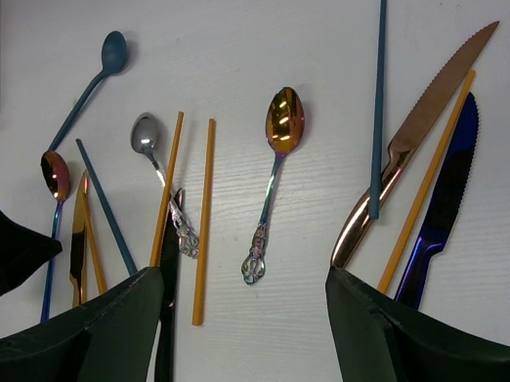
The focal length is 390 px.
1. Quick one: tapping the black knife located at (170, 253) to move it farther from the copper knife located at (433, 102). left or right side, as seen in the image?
right
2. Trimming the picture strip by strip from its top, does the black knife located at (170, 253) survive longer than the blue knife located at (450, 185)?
yes
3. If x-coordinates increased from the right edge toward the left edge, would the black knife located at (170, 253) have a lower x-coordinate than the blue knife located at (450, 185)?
no
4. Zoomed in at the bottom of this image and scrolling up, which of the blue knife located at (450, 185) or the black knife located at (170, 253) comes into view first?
the black knife
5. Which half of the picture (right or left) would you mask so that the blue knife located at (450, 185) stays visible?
left
